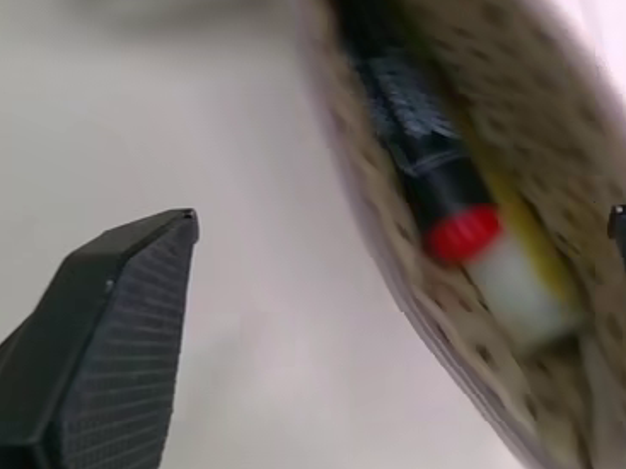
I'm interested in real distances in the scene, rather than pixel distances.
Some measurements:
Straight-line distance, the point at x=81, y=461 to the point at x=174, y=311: 1.3 inches.
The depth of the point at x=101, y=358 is 2.7 inches.
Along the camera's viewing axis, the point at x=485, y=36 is 6.3 inches out.
